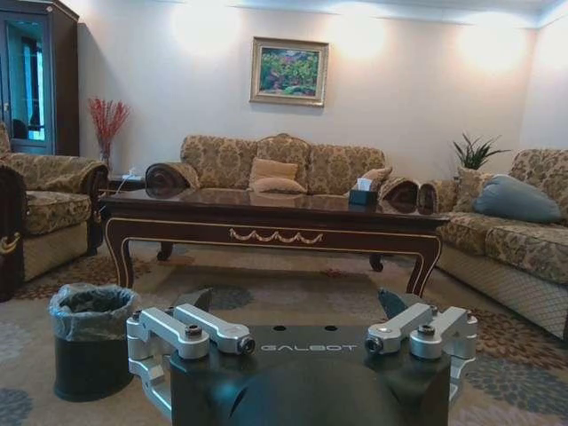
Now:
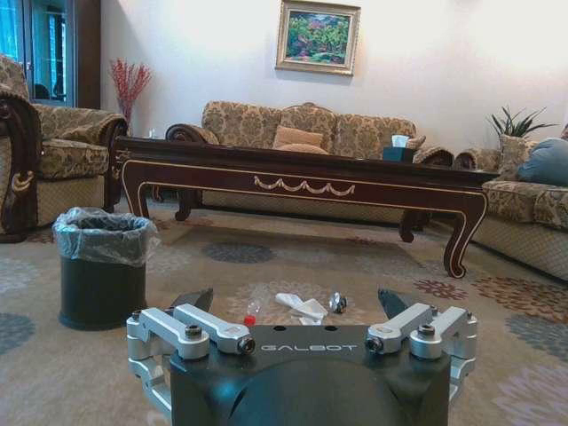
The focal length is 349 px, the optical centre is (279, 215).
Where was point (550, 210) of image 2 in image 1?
[497, 247]
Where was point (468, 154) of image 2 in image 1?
[430, 186]
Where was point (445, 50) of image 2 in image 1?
[409, 81]
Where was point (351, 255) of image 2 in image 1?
[324, 291]
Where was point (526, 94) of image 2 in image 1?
[484, 120]
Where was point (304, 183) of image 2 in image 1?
[276, 233]
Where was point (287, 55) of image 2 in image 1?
[260, 89]
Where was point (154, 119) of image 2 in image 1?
[133, 153]
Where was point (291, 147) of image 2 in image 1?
[266, 184]
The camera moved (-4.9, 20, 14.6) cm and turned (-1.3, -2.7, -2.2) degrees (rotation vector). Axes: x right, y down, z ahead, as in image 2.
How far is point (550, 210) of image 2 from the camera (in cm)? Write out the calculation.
In image 1: (497, 247)
Lens distortion: small
Without the rotation = (497, 247) rotated by (1.3, 2.7, 2.2) degrees = (519, 249)
Disparity in y = 249 − 210 = 39 px
Pixels from centre = 249 − 215 = 34 px
Depth = (focal length × move down − pixels from centre × move ahead) ÷ disparity = (349 × 20 − 34 × 14.6) ÷ 39 = (6980 − 496.4) ÷ 39 = 6483.6 ÷ 39 = 166.2 cm
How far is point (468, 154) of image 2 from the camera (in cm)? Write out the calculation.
In image 1: (430, 186)
Lens distortion: small
Without the rotation = (430, 186) rotated by (1.3, 2.7, 2.2) degrees = (451, 184)
Disparity in y = 184 − 154 = 30 px
Pixels from centre = 184 − 215 = -31 px
Depth = (focal length × move down − pixels from centre × move ahead) ÷ disparity = (349 × 20 − (-31) × 14.6) ÷ 30 = (6980 − (-452.6)) ÷ 30 = 7432.6 ÷ 30 = 247.8 cm
